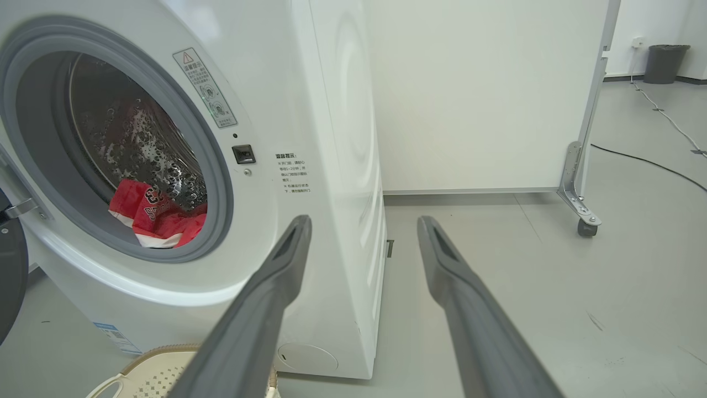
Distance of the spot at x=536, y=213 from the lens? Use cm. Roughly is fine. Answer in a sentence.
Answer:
The spot at x=536, y=213 sits about 86 cm away.
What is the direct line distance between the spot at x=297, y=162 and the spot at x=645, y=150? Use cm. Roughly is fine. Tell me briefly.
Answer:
Looks like 164 cm.
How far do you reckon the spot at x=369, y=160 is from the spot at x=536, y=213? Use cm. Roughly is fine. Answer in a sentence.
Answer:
They're about 66 cm apart.
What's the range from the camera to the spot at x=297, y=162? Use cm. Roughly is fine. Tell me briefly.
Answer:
Around 27 cm.
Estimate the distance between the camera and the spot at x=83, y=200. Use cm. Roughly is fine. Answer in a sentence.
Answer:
I'd estimate 40 cm.
